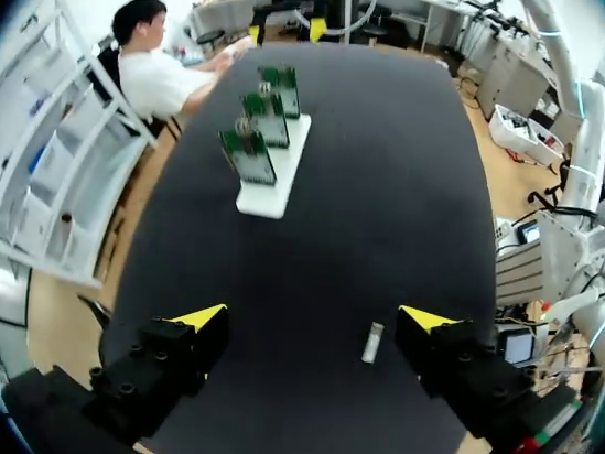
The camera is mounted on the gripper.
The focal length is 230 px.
<question>What margin of depth does pixel x=391, y=271 have over pixel x=313, y=381?</question>
<answer>Approximately 5.0 centimetres.</answer>
<question>I'd like to know the distance between pixel x=154, y=172 and pixel x=391, y=271.</question>
<answer>Approximately 172.2 centimetres.</answer>
<question>Could you check if pixel x=154, y=172 is closer to the camera than 300 centimetres? (Y/N)</question>
<answer>Y.</answer>
<question>what is distance of pixel x=353, y=104 to the camera</question>
<answer>Approximately 45.4 centimetres.</answer>
<question>Does pixel x=390, y=241 lie farther from the camera than pixel x=369, y=381? (Y/N)</question>
<answer>Y.</answer>
<question>Let me know the depth of pixel x=117, y=165.</question>
<answer>Approximately 129.6 centimetres.</answer>
<question>What is the direct line distance between pixel x=313, y=381 and pixel x=369, y=381?</question>
<answer>Approximately 7.7 centimetres.</answer>
